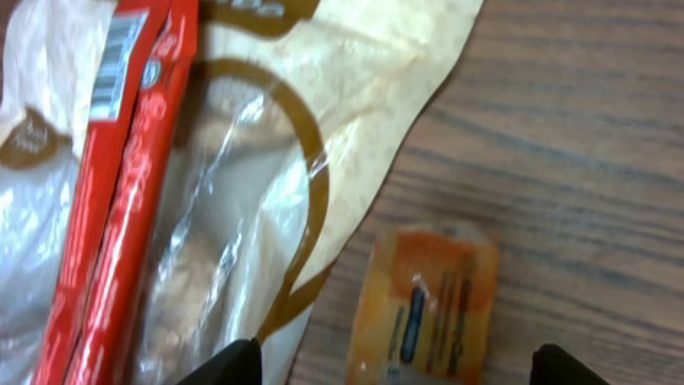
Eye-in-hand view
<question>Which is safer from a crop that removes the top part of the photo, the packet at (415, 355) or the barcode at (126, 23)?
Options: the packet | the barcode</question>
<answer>the packet</answer>
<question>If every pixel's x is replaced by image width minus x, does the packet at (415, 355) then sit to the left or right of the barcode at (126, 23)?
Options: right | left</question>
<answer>left</answer>
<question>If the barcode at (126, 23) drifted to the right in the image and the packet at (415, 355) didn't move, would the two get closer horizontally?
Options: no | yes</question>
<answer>yes</answer>
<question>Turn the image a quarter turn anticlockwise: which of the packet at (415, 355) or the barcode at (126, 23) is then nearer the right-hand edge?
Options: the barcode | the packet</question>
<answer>the packet</answer>
